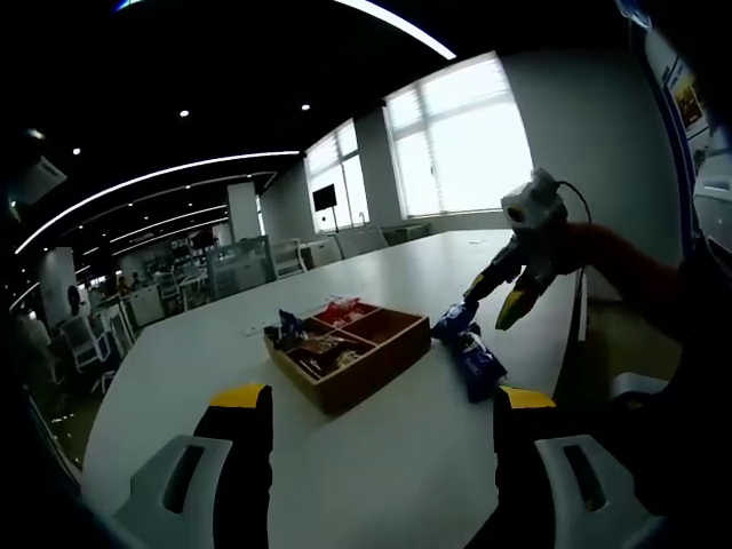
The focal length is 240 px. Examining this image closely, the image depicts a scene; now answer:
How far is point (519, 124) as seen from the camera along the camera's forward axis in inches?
65.18

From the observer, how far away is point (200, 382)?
1.015 feet

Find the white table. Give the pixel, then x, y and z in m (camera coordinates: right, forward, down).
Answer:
(378, 480), at (-0.002, 0.152, 0.174)

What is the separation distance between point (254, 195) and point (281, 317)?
19.148 ft

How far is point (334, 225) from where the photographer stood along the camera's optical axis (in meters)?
4.000

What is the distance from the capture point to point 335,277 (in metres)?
0.974

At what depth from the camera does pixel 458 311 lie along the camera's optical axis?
14.64 inches

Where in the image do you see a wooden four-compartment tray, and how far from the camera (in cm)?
[378, 365], 29.5 cm

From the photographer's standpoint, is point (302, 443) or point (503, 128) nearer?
point (302, 443)

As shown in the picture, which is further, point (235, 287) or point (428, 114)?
point (428, 114)

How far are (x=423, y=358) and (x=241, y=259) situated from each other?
4.391ft

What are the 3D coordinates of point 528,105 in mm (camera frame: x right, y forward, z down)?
(1408, 1482, -1631)

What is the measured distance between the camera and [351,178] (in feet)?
11.946

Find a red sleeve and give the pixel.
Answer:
(622,270)

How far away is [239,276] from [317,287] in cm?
75.6

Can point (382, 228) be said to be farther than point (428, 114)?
Yes

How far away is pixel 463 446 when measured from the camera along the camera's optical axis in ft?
0.565

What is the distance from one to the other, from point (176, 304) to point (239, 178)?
10.798 ft

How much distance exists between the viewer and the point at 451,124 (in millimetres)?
2178

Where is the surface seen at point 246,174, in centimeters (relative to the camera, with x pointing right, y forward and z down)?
(-303.6, 447.0, -236.8)
